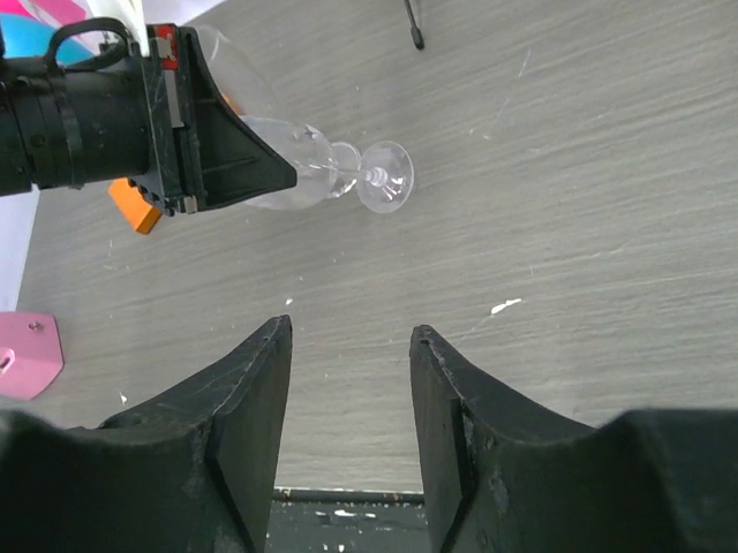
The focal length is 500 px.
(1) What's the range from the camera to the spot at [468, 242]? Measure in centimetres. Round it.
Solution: Its depth is about 46cm.
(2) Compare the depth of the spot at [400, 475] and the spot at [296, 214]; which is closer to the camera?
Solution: I'd say the spot at [400, 475].
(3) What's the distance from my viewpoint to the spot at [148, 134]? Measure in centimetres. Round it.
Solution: Approximately 26cm.
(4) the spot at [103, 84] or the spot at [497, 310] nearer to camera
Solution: The spot at [103, 84], I think.
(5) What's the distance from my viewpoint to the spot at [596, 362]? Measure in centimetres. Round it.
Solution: Looks like 38cm.
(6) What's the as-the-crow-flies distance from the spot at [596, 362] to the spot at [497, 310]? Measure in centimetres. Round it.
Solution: It comes to 9cm.
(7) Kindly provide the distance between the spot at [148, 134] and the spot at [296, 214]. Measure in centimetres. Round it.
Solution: About 32cm, straight-line.
